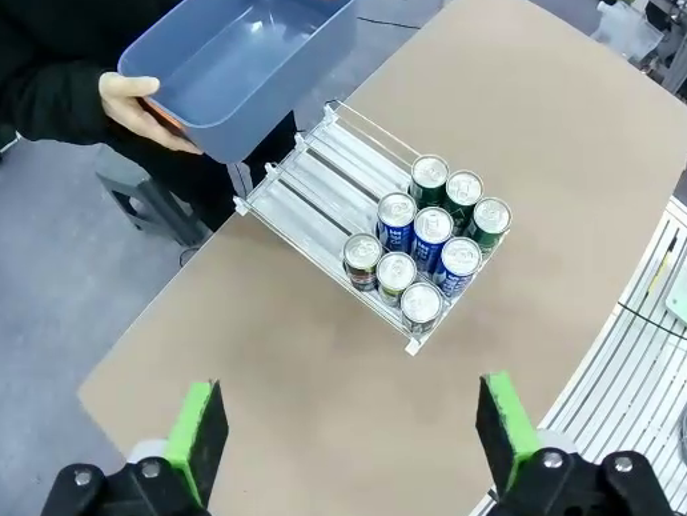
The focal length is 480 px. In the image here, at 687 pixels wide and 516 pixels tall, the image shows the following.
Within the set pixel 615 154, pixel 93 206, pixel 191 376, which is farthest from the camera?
pixel 93 206

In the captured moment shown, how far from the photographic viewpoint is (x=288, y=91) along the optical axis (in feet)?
1.782

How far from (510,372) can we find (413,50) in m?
0.623

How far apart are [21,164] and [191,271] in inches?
72.27

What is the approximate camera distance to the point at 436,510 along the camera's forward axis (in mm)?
630

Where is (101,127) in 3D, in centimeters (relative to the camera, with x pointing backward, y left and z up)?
(-53.9, 30.8, 16.2)

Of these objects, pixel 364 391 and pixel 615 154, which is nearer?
pixel 364 391

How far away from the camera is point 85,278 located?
1.742 m

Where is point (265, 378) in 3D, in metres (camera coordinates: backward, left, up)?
(-0.709, 0.119, -0.183)

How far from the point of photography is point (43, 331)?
167.5 centimetres

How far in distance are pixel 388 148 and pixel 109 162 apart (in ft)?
3.415

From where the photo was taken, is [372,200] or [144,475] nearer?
[144,475]

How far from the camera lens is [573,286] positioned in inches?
28.03

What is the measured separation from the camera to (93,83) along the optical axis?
49.5cm

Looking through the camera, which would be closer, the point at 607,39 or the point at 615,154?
the point at 615,154

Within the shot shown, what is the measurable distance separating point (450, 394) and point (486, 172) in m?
0.372

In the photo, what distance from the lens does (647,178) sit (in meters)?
0.758

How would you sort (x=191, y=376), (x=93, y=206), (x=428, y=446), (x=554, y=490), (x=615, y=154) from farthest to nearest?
(x=93, y=206), (x=615, y=154), (x=191, y=376), (x=428, y=446), (x=554, y=490)

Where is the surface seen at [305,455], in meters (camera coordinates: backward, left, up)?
(-0.670, 0.057, -0.293)

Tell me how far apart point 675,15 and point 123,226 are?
3000 mm

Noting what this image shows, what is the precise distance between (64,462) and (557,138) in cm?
190.4

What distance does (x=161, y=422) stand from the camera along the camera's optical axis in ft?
2.291

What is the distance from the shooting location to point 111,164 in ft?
4.614
